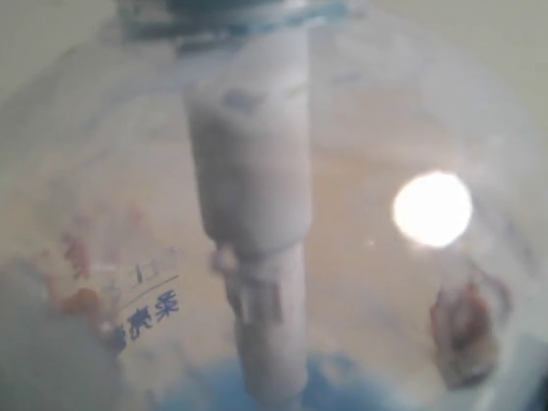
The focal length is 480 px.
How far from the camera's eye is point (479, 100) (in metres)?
0.419

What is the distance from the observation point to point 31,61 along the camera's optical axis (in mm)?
489

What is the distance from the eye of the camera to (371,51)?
42.0cm

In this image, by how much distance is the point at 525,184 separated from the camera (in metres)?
0.386

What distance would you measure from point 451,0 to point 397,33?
4.8 cm

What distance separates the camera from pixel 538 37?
394mm

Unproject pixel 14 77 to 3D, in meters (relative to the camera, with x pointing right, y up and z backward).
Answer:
(-0.272, 0.134, -0.502)

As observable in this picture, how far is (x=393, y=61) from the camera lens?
419 millimetres

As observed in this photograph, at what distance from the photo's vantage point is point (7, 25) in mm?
471

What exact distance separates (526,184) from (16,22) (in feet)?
1.592

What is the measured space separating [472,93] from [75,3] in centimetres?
37.0

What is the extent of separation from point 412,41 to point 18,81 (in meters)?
0.397

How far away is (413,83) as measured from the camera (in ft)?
1.363

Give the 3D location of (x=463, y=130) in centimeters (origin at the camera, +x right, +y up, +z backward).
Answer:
(15.7, 6.3, -40.4)

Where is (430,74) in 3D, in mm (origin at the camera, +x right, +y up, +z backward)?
(135, 113, -418)

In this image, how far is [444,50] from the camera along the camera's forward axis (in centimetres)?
41.4

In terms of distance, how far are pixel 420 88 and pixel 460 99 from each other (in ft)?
0.117
